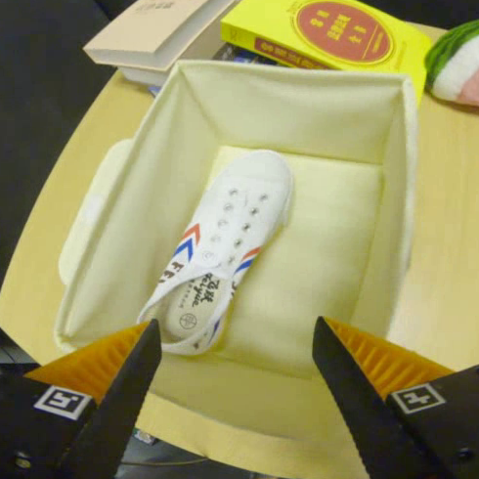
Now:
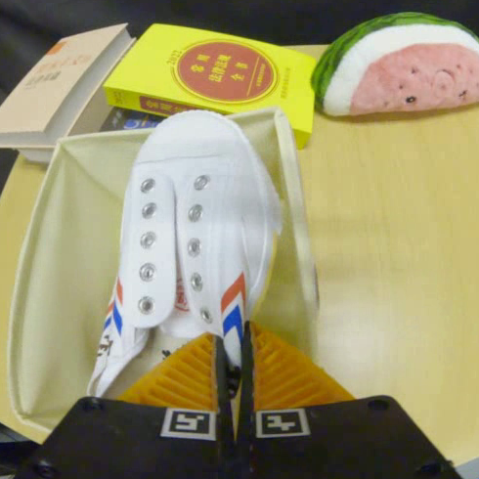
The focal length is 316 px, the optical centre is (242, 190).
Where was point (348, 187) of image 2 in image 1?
[438, 169]
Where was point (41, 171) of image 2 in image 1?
[141, 91]
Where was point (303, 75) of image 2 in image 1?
[418, 53]
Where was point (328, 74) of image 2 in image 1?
[445, 58]
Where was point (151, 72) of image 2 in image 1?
[269, 17]
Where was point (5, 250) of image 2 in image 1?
[83, 166]
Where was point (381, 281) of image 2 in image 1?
[443, 265]
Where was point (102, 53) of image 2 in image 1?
out of view
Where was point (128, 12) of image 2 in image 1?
out of view
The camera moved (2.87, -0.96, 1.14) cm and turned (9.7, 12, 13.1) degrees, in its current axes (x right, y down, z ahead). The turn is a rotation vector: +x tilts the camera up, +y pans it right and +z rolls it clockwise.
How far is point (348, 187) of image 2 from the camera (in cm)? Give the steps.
Match in image 1: (438, 169)
Lens distortion: too large to triangulate
Estimated depth ≈ 32.9 cm
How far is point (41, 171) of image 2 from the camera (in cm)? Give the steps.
Match in image 1: (141, 91)
Lens distortion: too large to triangulate
Estimated depth ≈ 41.2 cm
